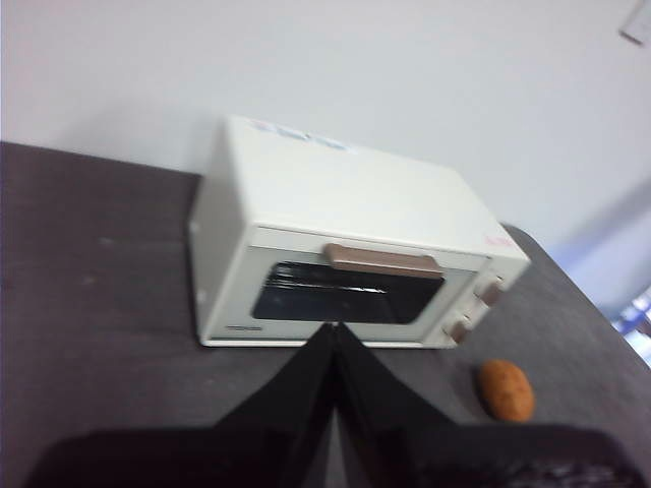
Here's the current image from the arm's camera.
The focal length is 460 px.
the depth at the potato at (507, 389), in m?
About 0.603 m
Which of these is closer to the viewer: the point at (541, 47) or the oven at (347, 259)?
The oven at (347, 259)
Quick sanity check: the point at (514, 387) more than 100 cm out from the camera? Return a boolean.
False
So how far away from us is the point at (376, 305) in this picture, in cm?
About 54.2 cm
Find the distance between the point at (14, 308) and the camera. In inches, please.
About 18.6 in
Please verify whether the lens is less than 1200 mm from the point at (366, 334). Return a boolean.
True
